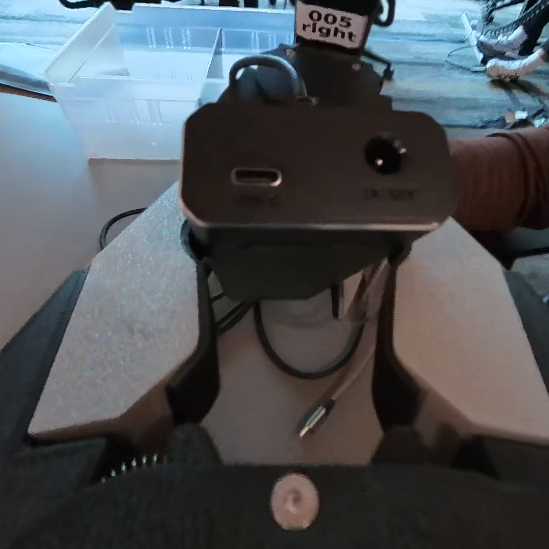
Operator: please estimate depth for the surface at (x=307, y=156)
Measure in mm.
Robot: 78
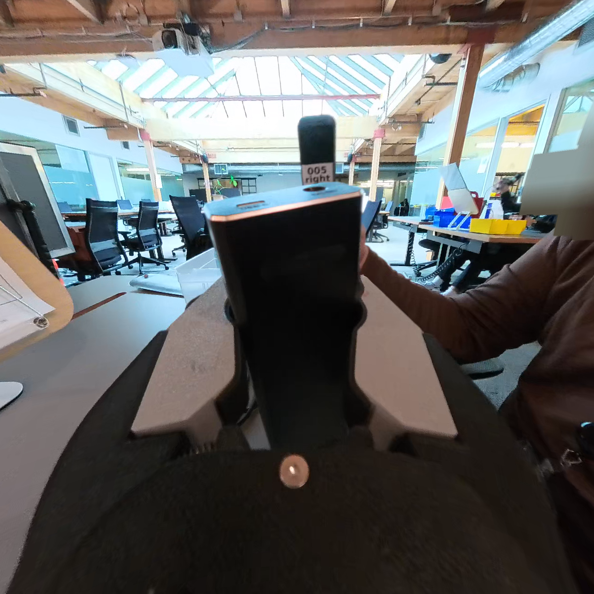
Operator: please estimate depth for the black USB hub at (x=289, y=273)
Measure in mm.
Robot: 85
